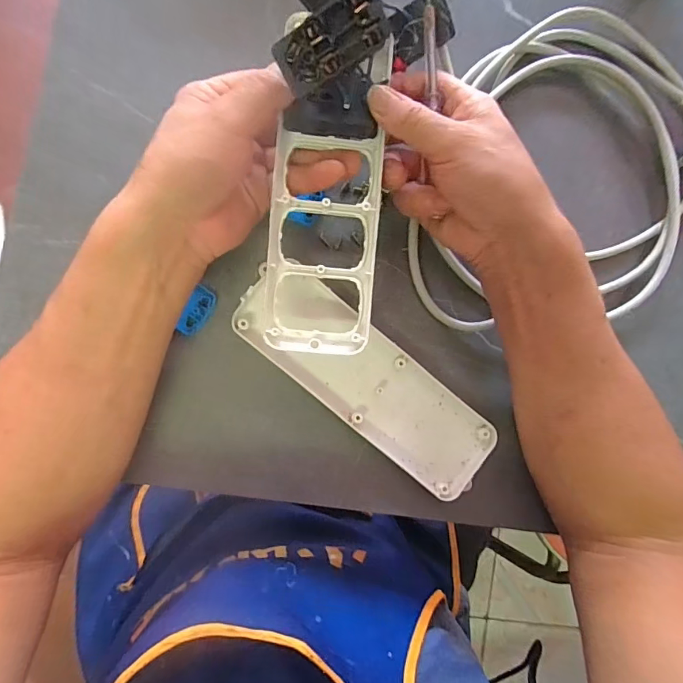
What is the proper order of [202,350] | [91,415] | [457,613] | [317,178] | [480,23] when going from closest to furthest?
[91,415], [317,178], [202,350], [480,23], [457,613]

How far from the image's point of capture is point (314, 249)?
0.33m

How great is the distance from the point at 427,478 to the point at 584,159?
29.2 centimetres

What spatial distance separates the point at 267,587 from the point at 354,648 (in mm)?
71

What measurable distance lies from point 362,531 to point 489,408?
6.99 inches

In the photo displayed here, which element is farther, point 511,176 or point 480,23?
point 480,23

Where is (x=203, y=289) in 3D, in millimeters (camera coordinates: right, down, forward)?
(-97, -36, 311)

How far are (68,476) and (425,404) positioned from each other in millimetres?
233

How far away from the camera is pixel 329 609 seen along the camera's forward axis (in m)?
0.31

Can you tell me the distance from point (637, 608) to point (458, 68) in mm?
385

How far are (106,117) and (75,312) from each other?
167 mm

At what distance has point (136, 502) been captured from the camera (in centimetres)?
48.7

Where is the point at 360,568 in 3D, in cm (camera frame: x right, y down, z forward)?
(1.5, 18.4, 34.8)

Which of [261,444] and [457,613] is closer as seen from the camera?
[261,444]

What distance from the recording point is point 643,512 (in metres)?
0.25

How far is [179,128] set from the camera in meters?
0.24

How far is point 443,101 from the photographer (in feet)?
0.93

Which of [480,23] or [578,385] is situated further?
[480,23]

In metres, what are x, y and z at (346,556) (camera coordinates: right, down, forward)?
(0.003, 0.175, 0.351)

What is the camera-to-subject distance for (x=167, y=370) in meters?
0.30

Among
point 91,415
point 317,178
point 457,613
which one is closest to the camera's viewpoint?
point 91,415

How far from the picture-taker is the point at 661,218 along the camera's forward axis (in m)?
0.36

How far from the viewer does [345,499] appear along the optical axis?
1.041 feet
